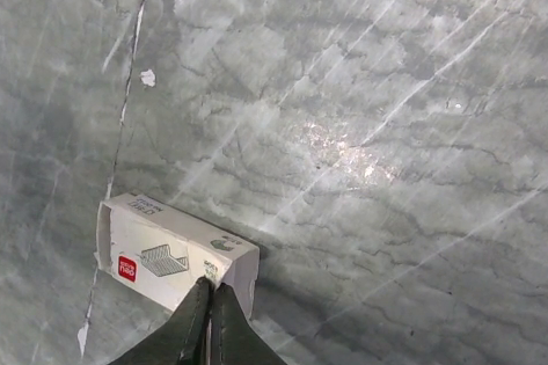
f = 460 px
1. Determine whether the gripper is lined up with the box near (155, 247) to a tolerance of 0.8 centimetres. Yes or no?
No
